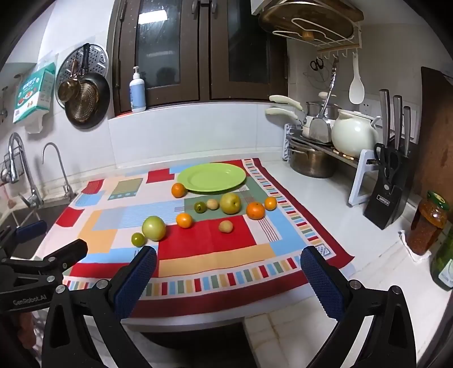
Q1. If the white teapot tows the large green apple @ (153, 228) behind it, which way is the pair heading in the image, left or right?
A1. Right

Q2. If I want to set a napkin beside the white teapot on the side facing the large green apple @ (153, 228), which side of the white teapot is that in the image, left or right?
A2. Left

